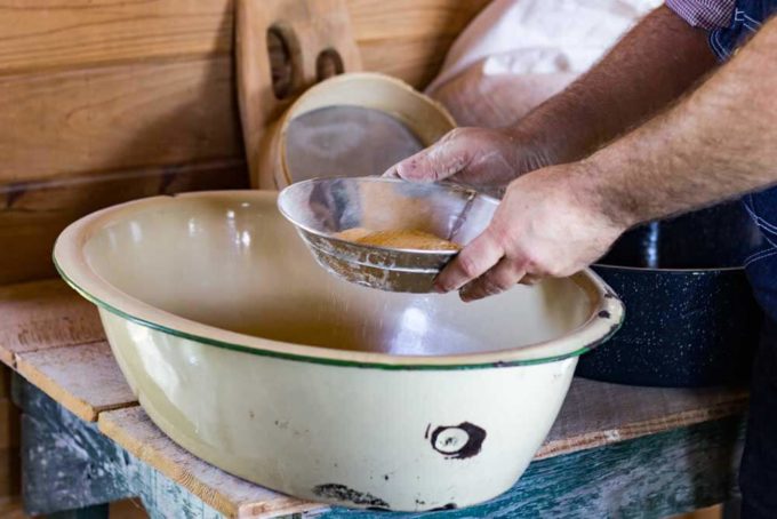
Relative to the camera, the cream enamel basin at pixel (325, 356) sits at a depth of 1.52 metres.
